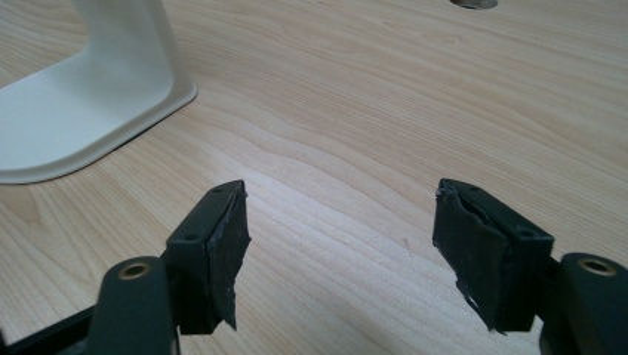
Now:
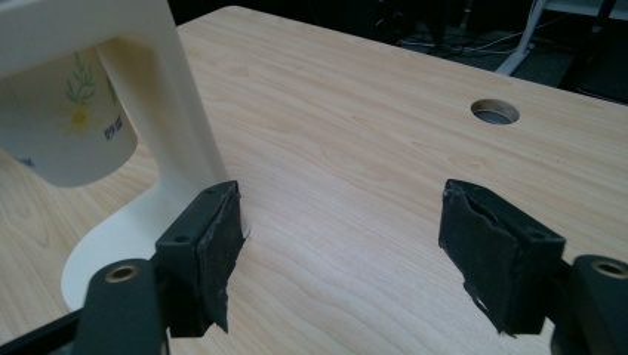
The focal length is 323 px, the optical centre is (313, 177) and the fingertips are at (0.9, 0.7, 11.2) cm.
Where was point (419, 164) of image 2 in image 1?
[390, 40]
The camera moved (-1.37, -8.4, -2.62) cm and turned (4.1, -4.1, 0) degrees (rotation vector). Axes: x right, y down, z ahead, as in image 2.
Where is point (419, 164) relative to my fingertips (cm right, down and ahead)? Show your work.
Match in image 1: (390, 40)
Lens distortion: small
Without the rotation = (390, 40) rotated by (-4.1, 4.1, 0) degrees = (412, 64)
Disparity in y = 64 - 164 = -100 px
Pixels from centre = 64 - 177 = -113 px
Depth = (focal length * move down - pixels from centre * move ahead) / disparity = (323 * (-8.4) - (-113) * (-2.62)) / (-100) = (-2713.2 - 296.06) / (-100) = -3009.26 / (-100) = 30.1 cm
Right of the camera = (x - centre x) * depth / focal length = (419 - 313) * 30.1 / 323 = 9.9 cm
Down from the camera = (y - centre y) * depth / focal length = (164 - 177) * 30.1 / 323 = -1.2 cm
Offset = (right, down, depth) - fingertips = (9.9, -1.2, 30.1) - (0.9, 0.7, 11.2) = (9.0, -1.9, 18.9) cm
Between the fingers? no
